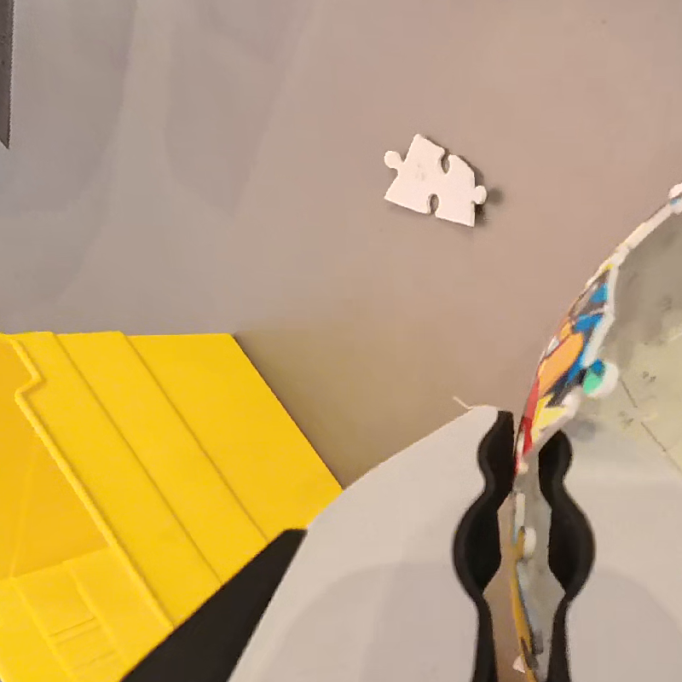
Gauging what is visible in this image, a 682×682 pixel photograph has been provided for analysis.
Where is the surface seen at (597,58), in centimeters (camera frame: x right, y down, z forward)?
(7.4, -7.8, 19.8)

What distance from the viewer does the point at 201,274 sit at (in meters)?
0.376

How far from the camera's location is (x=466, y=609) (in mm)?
76

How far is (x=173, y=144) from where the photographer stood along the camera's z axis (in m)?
0.373

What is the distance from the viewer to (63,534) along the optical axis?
1.401 ft

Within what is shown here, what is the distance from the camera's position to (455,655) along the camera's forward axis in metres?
0.070

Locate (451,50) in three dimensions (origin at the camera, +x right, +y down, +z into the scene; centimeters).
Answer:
(3.9, -9.0, 23.8)

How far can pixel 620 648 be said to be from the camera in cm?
6.6

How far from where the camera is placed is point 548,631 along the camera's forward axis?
11.6 cm

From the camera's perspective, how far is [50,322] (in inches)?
20.76

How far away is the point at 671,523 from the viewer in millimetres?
84
